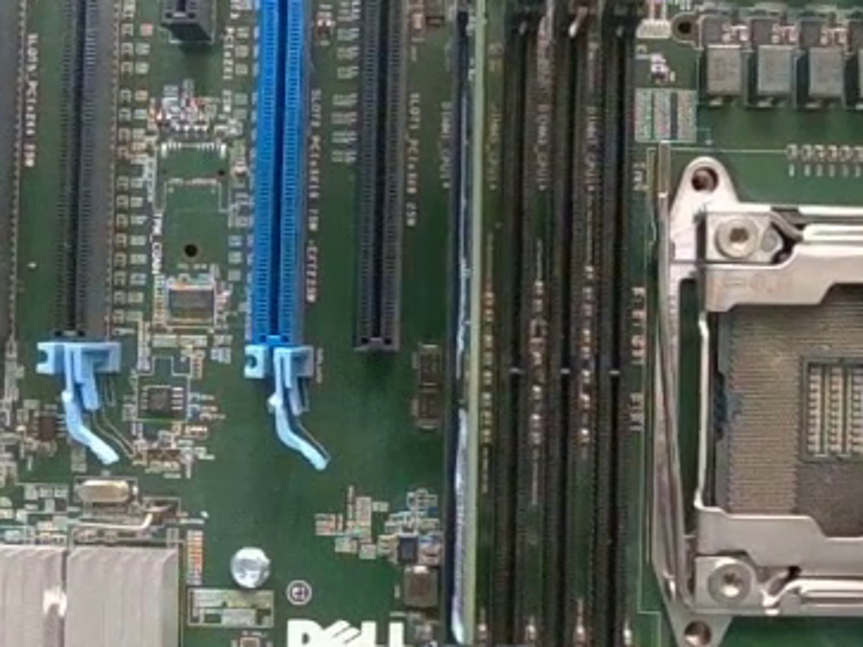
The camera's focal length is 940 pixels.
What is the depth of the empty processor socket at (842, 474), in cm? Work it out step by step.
Real span ≈ 8.2 cm
Opposite edges: (839, 616), (850, 216)
Span in the image = √((850 − 839)² + (616 − 216)²) = 400 px
Depth = focal length × real span ÷ span in the image = 940 × 8.2 ÷ 400 = 19.3 cm
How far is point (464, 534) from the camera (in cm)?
19.0
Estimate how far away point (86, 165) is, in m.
0.190
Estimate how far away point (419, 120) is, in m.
0.197
